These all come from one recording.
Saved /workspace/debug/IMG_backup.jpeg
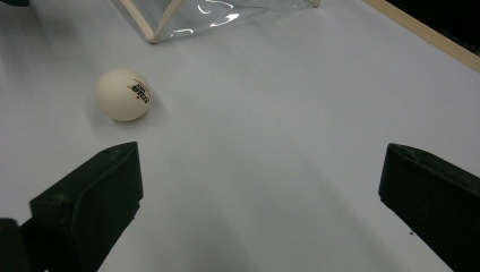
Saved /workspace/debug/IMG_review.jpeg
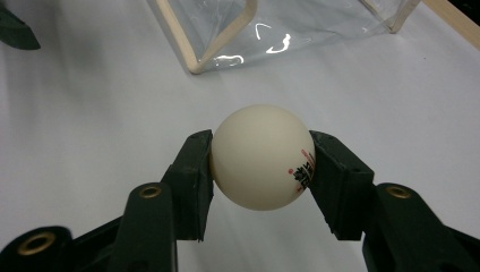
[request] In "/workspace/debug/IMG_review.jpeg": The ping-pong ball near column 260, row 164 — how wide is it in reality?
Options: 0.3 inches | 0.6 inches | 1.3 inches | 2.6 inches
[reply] 1.3 inches
